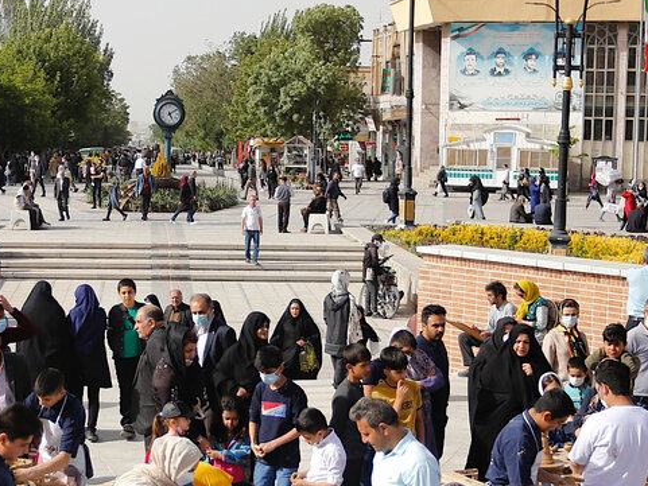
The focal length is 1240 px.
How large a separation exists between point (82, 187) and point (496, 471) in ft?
132

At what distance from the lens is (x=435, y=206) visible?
42.3m

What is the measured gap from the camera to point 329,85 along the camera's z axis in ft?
193

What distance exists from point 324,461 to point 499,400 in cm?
239

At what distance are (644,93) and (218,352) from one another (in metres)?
46.8

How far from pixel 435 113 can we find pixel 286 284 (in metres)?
35.5

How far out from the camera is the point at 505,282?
1676 cm

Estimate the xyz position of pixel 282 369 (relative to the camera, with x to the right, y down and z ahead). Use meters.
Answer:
(-0.28, 0.84, 8.23)

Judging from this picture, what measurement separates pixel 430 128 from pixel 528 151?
5.44 metres

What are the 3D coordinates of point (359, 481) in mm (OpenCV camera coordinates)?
(219, 1536, 8041)

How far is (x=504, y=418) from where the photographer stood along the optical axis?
9485 mm

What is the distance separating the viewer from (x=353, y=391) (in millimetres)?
8297

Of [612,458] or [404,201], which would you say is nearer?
[612,458]

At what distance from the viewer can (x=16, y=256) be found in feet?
78.4

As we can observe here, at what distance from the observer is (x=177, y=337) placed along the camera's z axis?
10208 mm

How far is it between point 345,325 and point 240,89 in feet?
179

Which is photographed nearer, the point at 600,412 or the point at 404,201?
the point at 600,412

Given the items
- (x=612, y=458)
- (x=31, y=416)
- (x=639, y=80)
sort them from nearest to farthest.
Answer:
(x=31, y=416)
(x=612, y=458)
(x=639, y=80)

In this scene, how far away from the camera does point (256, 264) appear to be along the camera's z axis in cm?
2515

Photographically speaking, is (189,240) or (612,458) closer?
(612,458)

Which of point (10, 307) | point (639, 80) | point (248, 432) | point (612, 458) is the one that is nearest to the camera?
point (612, 458)

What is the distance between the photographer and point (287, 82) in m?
59.0

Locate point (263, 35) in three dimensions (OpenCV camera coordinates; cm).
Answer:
(-393, -1330, 7950)
